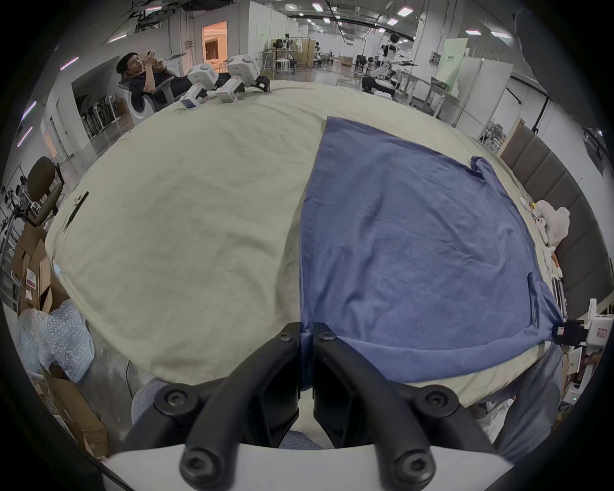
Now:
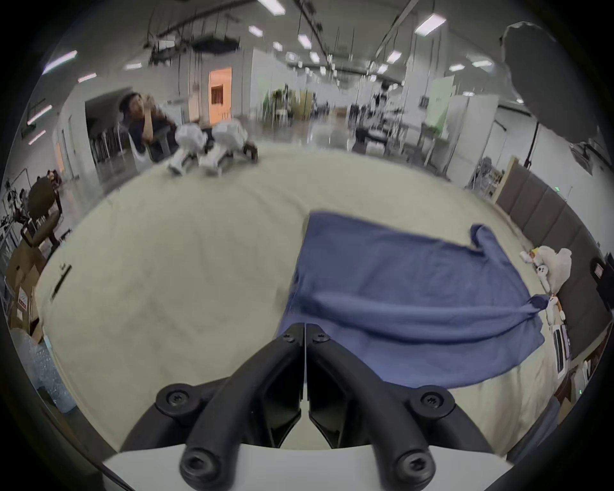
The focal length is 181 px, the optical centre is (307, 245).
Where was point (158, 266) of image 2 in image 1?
[189, 155]
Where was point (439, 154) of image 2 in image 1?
[448, 111]
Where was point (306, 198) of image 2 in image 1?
[322, 112]
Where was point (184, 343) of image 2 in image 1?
[219, 196]
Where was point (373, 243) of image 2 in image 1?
[383, 143]
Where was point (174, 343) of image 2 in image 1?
[209, 198]
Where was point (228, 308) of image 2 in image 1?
[263, 168]
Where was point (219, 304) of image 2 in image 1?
[254, 166]
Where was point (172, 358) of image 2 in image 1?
[205, 209]
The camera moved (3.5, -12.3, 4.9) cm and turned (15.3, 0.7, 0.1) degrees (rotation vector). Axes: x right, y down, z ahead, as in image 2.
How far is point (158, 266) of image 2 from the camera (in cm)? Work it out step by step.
In image 1: (189, 155)
Lens distortion: too large to triangulate
Depth ≈ 23.7 cm
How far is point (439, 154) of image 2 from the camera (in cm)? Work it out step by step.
In image 1: (448, 111)
Lens distortion: too large to triangulate
Depth ≈ 280.0 cm
